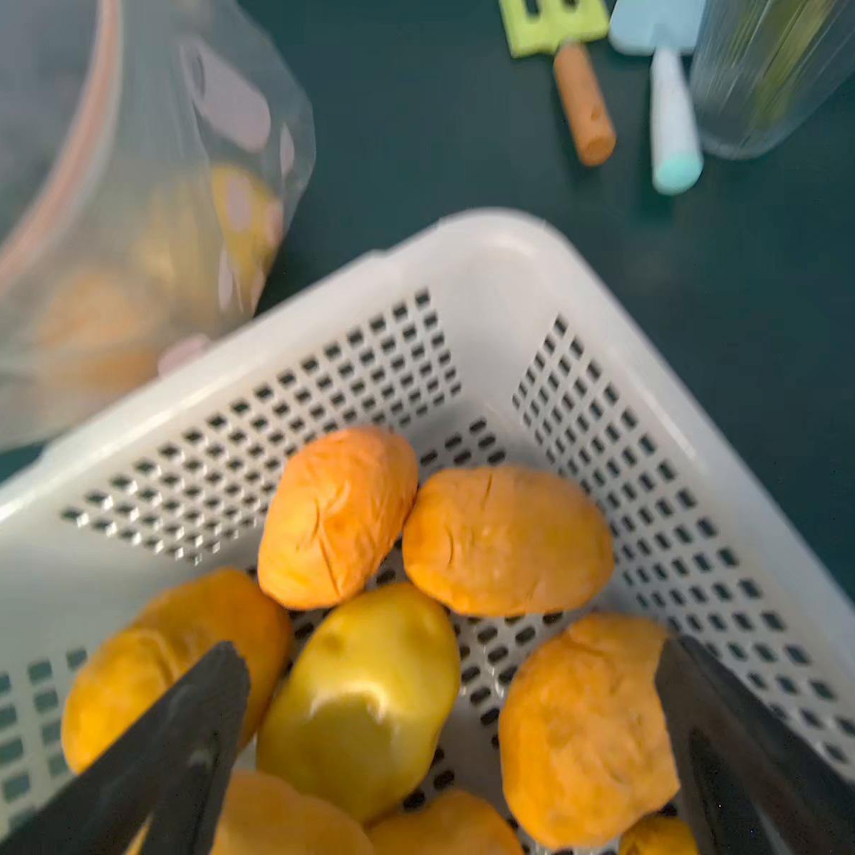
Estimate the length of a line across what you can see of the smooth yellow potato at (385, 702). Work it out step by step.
Real span: about 6.5 cm
Endpoints: (299, 657), (440, 732)
Span in the image = sqrt((440 - 299)^2 + (732 - 657)^2) = 160 px
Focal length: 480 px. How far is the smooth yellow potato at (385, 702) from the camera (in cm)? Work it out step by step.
Depth = focal length * real span / span in the image = 480 * 6.5 / 160 = 19.5 cm
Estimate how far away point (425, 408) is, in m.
0.259
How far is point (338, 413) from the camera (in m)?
0.225
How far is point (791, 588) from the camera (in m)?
0.144
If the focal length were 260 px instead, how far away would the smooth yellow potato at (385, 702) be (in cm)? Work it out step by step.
Depth = focal length * real span / span in the image = 260 * 6.5 / 160 = 10.6 cm
